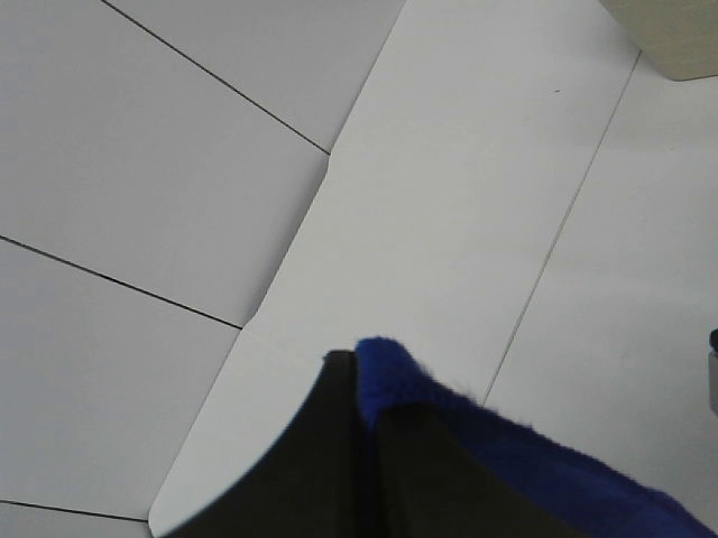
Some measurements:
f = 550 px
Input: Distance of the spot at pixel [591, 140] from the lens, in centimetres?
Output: 69.1 centimetres
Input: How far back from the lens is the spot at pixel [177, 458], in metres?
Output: 1.100 metres
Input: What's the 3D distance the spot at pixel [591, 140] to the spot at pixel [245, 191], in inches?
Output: 25.8 inches
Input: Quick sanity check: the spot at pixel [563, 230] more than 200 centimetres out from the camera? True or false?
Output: false
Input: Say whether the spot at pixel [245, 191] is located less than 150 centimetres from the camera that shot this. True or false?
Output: true
